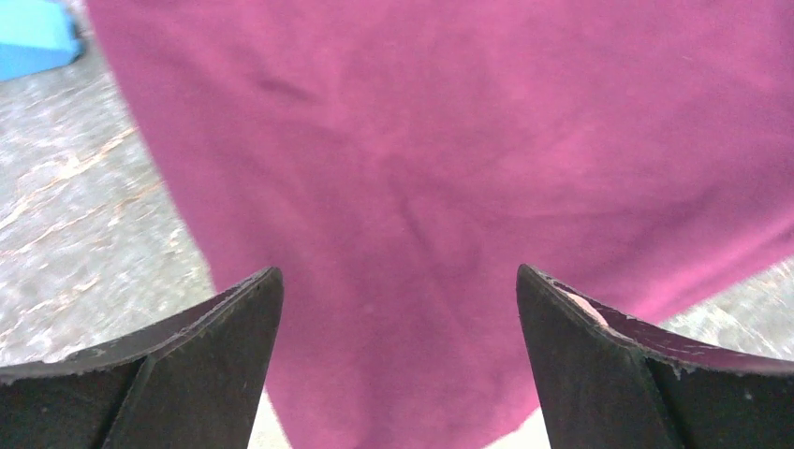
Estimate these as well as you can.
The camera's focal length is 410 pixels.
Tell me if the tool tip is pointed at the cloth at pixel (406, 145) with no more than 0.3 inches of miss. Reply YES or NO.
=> NO
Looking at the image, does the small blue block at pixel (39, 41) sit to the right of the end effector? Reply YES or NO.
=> NO
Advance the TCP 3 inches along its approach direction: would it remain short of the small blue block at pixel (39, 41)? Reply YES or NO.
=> YES
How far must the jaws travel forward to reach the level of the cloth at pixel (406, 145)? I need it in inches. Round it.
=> 4 inches
